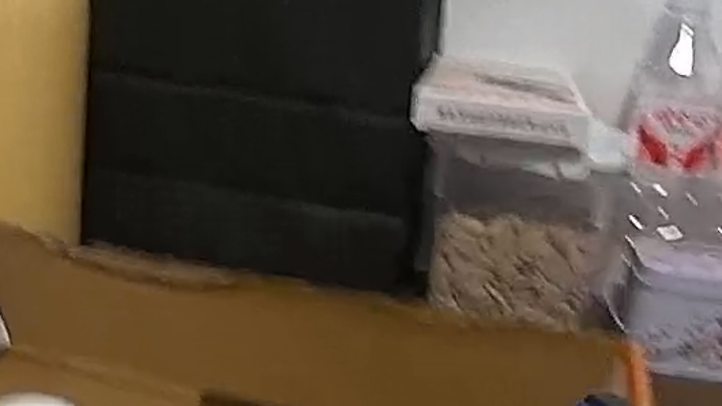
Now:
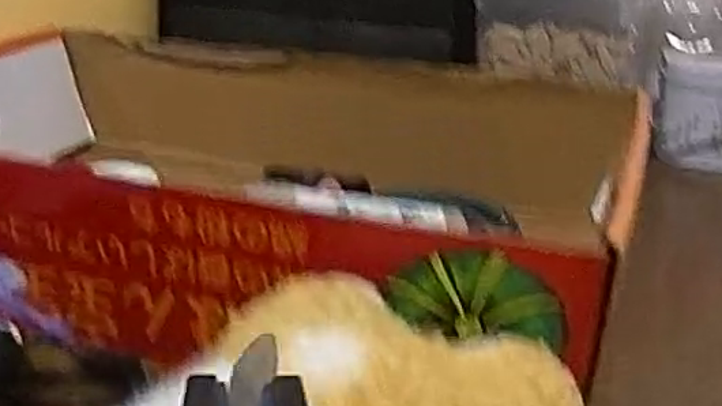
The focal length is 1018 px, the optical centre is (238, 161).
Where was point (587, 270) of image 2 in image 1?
out of view
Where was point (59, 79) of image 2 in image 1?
out of view
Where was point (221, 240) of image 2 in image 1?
out of view
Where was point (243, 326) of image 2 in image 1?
out of view
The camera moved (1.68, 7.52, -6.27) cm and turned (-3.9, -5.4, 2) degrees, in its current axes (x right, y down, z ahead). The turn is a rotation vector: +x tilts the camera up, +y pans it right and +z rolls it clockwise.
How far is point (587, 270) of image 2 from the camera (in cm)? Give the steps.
In image 1: out of view, so can't triangulate
Depth by eye ≈ 26.4 cm
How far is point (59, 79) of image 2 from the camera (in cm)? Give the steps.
In image 1: out of view, so can't triangulate
Depth by eye ≈ 57.1 cm
